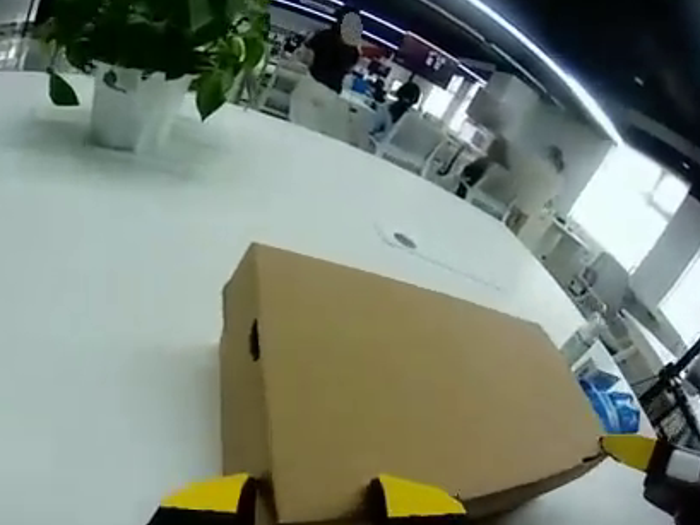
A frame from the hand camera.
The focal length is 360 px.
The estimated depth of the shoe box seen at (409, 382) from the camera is 15.8 cm.
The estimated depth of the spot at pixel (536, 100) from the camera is 497.0 cm.
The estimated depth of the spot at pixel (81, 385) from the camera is 16.5 cm.
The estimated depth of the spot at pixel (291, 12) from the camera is 498.7 cm.
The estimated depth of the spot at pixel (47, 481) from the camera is 10.9 cm.
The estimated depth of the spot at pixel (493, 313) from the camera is 25.1 cm.
